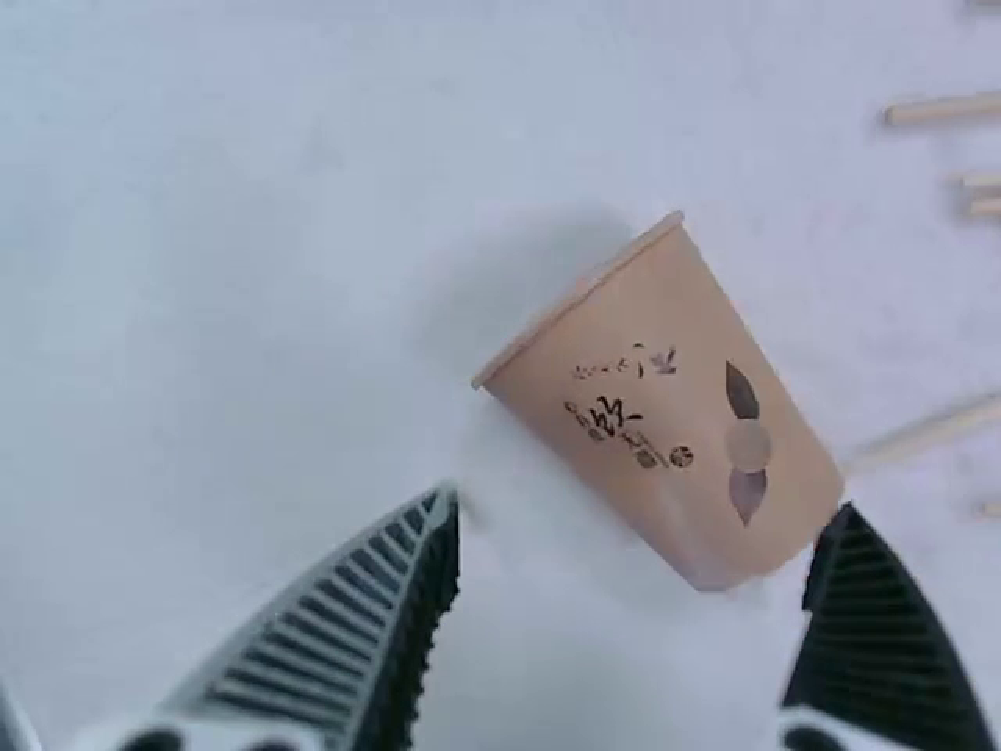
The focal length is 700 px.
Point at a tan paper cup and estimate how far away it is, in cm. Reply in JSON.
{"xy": [645, 379], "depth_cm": 17.1}
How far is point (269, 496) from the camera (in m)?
0.300
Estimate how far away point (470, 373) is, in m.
0.262
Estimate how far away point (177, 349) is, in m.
0.310
